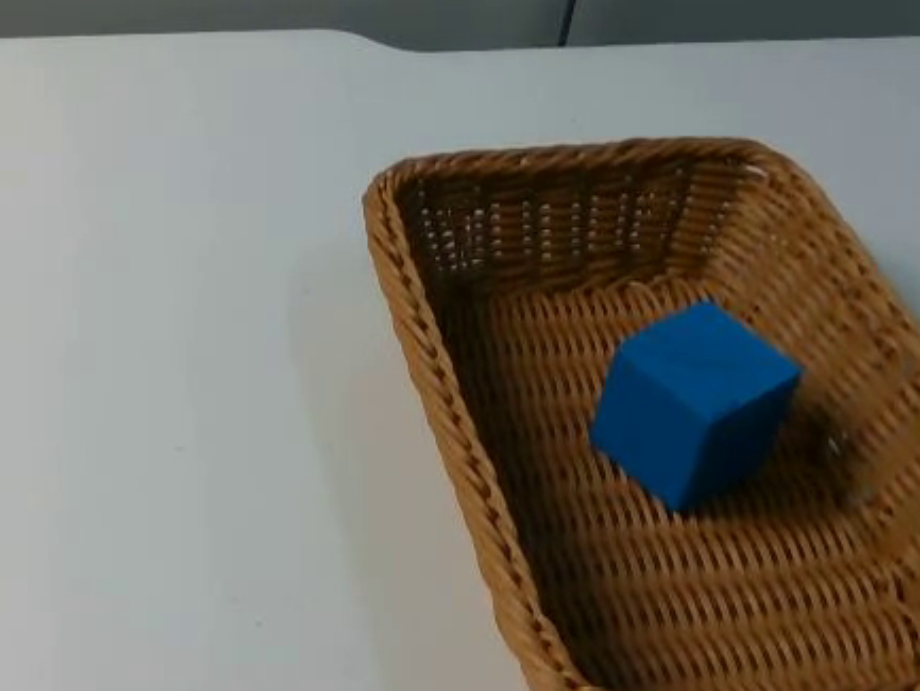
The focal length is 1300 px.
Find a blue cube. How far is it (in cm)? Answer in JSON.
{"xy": [697, 392], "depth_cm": 47.7}
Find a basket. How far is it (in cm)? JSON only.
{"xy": [755, 626], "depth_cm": 47.3}
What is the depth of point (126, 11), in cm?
78.7
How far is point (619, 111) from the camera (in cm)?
71.2
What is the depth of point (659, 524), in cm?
50.4
